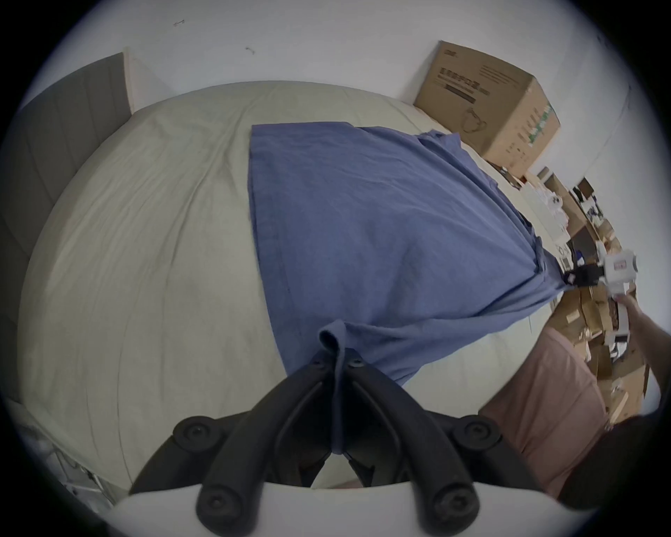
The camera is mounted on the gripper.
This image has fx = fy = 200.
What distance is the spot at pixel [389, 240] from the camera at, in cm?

approximately 20 centimetres

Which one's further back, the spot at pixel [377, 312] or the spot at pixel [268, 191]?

the spot at pixel [268, 191]

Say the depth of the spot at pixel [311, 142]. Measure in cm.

approximately 27 centimetres

